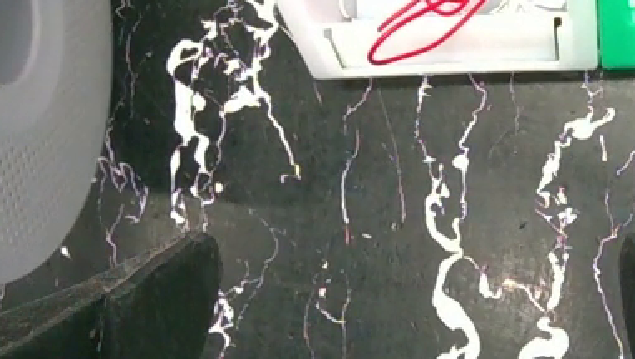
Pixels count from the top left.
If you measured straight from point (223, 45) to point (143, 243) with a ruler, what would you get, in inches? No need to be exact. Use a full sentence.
The real-world distance between point (223, 45) and point (143, 243) is approximately 4 inches.

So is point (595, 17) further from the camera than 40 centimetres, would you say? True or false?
False.

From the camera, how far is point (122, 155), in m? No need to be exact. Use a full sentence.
Point (122, 155) has a depth from the camera of 0.39 metres.

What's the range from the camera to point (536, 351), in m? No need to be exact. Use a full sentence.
The camera sees point (536, 351) at a depth of 0.32 metres.

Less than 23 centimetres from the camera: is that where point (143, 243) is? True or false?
False.

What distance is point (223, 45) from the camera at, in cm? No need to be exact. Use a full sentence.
From the viewpoint of this photo, point (223, 45) is 36 centimetres away.

